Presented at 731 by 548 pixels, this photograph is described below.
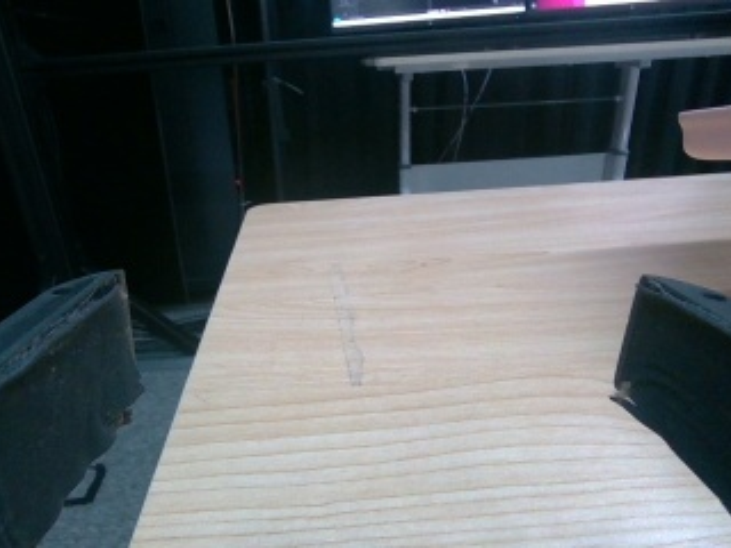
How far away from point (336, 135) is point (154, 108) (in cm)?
43.9

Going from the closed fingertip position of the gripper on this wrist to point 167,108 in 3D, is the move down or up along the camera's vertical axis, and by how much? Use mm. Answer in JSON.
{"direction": "up", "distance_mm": 399}

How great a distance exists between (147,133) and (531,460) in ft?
3.846

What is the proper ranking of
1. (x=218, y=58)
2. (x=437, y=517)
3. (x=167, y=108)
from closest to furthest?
(x=437, y=517) < (x=218, y=58) < (x=167, y=108)

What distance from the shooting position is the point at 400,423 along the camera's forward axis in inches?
7.89

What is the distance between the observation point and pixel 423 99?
1249 millimetres

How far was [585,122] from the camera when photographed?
4.364ft

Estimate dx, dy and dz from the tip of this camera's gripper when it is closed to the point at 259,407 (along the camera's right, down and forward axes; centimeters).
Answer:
(-4.7, 5.0, 9.7)

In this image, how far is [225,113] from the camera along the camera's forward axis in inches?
45.98

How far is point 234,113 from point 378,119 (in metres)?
0.355

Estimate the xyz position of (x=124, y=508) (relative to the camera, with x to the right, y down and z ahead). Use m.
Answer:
(-0.400, 0.389, 0.790)

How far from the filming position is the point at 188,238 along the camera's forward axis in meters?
1.259

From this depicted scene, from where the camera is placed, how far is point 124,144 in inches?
44.24

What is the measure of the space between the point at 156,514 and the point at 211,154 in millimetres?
1145

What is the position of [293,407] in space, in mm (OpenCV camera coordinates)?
(-31, 57, 210)

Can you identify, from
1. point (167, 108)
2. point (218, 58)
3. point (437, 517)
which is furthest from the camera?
point (167, 108)

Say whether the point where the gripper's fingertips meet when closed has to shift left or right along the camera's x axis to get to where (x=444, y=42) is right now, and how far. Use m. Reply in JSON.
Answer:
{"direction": "right", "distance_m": 0.121}

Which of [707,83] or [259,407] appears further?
[707,83]

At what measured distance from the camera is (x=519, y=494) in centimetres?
16.8

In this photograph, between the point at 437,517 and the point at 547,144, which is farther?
the point at 547,144

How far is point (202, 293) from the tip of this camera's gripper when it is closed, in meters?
1.285

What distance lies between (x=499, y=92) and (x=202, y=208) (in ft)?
2.649

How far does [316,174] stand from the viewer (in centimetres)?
127.9

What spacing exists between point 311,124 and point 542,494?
116.7 centimetres

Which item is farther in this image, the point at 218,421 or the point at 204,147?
the point at 204,147

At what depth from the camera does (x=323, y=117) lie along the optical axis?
122.7 centimetres

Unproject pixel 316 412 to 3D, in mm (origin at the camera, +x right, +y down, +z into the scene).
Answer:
(-21, 58, 207)
